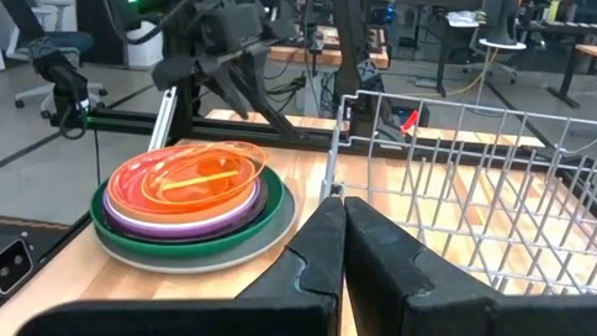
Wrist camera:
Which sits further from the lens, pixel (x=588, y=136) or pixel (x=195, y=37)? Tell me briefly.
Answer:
Pixel (x=588, y=136), by depth.
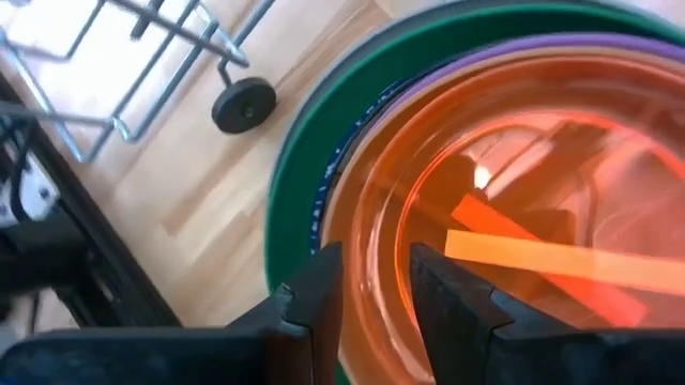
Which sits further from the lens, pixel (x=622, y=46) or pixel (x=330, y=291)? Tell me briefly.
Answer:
Pixel (x=622, y=46), by depth.
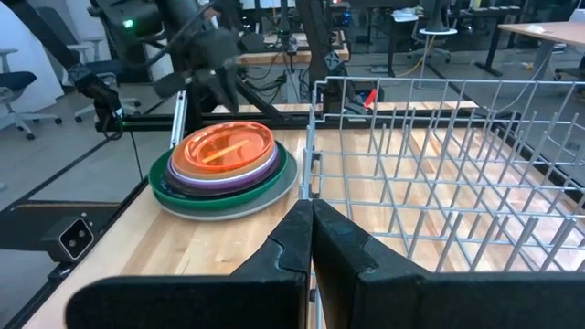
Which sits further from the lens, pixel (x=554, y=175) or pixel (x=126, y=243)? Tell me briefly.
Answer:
Pixel (x=554, y=175), by depth.
